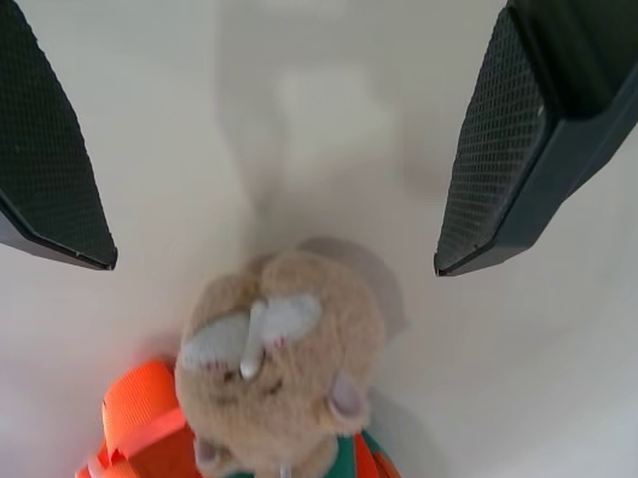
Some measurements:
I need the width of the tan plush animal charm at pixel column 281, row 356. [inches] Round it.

2

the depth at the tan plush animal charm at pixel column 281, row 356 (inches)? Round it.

5

